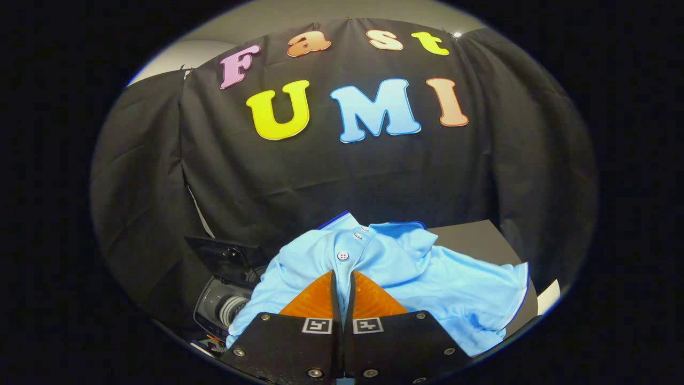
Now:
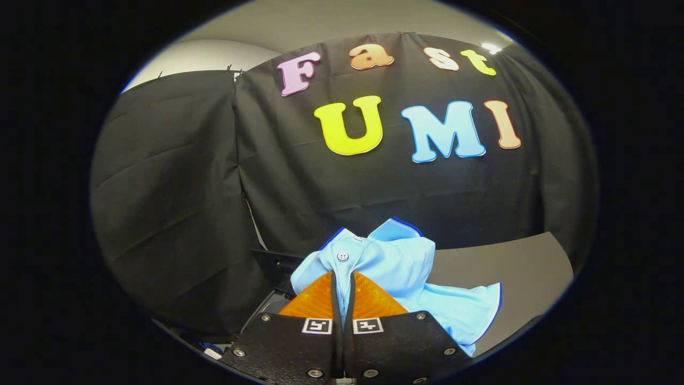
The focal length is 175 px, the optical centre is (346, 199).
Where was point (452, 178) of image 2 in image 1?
[384, 158]
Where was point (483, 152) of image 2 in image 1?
[418, 129]
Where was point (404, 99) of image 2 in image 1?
[334, 81]
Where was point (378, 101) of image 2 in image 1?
[306, 85]
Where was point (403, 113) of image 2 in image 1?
[332, 95]
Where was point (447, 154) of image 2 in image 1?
[376, 132]
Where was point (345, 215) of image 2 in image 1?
[278, 199]
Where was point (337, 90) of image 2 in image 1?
[270, 78]
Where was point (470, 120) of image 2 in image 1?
[404, 96]
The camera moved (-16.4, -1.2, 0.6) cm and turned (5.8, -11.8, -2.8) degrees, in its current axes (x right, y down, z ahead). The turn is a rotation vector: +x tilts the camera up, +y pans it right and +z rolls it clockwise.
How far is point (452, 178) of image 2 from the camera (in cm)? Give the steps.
Same point in image 1: (384, 158)
Lens distortion: too large to triangulate
Depth ≈ 68.9 cm
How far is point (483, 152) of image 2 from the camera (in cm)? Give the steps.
Same point in image 1: (418, 129)
Lens distortion: too large to triangulate
Depth ≈ 59.1 cm
